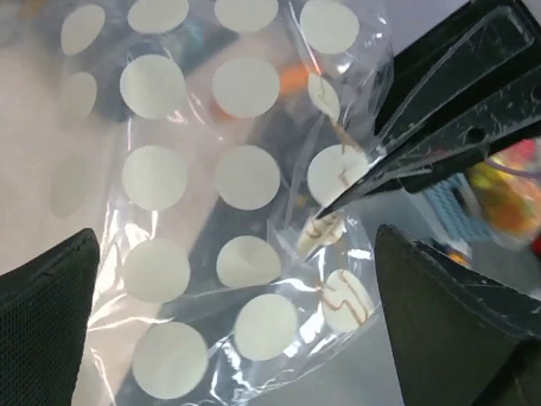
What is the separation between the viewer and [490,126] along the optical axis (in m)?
0.238

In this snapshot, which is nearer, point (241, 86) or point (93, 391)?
point (93, 391)

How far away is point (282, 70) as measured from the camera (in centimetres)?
23.3

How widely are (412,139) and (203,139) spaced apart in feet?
0.322

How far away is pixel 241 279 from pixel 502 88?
0.145 metres

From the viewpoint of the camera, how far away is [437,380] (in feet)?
0.352

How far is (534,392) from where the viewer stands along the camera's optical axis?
0.073 meters

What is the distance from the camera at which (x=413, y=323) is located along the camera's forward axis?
0.120m

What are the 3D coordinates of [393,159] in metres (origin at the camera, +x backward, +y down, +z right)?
(-0.241, -0.020, 0.057)

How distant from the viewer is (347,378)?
2.142ft

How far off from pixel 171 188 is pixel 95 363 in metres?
0.077

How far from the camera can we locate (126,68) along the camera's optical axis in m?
0.228

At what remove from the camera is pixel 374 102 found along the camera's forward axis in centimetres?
25.0

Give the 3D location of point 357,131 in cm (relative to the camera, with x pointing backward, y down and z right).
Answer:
(-24.0, -3.4, 4.0)

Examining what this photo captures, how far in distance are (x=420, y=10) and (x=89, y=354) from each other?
0.700 metres

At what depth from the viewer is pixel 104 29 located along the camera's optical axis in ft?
0.785

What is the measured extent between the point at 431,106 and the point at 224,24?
0.340 ft

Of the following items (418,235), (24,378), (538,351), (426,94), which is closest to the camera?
(538,351)

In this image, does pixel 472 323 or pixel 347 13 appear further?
pixel 347 13

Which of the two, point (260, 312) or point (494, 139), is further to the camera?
point (494, 139)

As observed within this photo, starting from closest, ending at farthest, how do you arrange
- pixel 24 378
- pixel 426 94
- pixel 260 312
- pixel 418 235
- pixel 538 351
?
pixel 538 351 → pixel 24 378 → pixel 260 312 → pixel 426 94 → pixel 418 235

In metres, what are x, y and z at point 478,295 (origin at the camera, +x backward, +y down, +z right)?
(-0.097, 0.017, 0.038)

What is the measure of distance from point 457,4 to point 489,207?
38.9 cm
